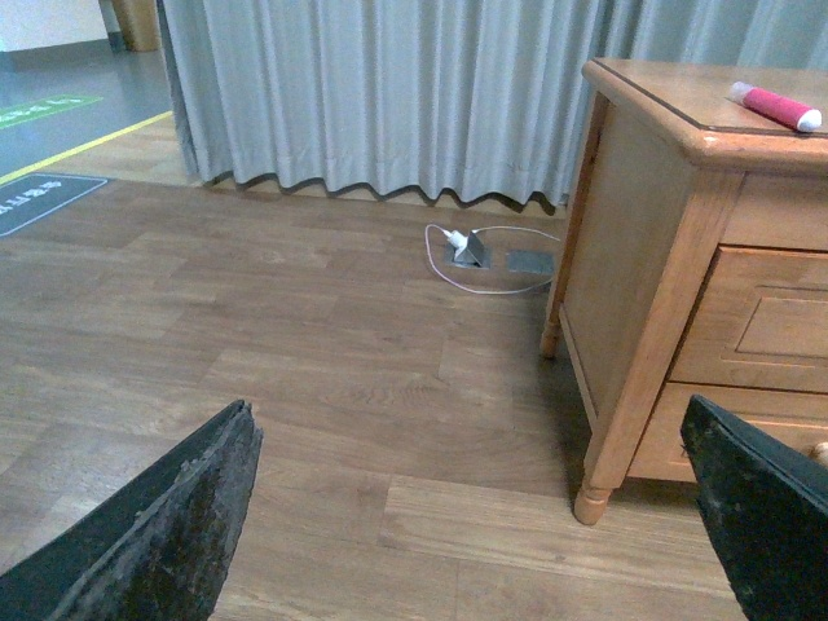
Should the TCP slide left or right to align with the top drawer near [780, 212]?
Right, judging by the image.
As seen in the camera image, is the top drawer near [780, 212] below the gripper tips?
No.
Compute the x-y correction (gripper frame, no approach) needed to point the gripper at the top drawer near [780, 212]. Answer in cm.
It's 28.9 centimetres to the right and 6.7 centimetres down in the gripper's frame.
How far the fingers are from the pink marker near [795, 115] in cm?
Estimated at 42.2 centimetres.
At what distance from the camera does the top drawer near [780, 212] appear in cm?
It's roughly 41.6 centimetres from the lens.
